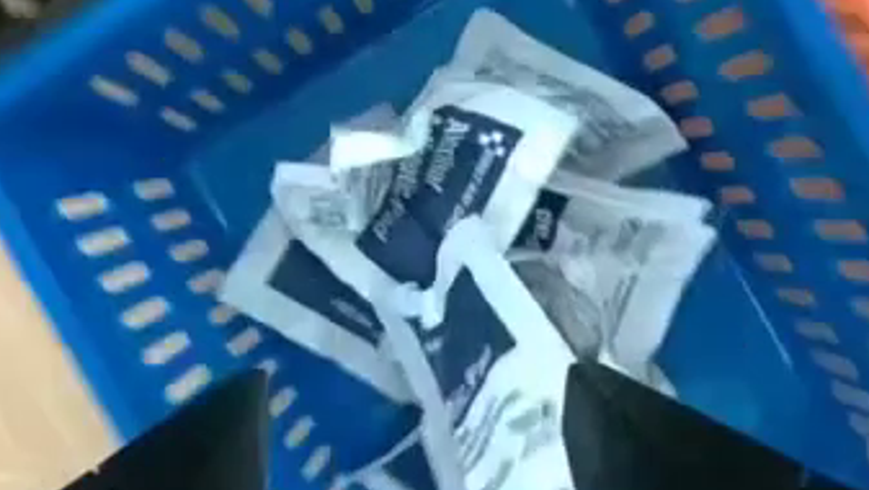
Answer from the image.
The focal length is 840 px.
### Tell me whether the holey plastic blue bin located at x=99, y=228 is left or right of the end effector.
I'm going with left.

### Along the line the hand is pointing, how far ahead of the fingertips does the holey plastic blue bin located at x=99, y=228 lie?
About 1.4 inches along the axis.

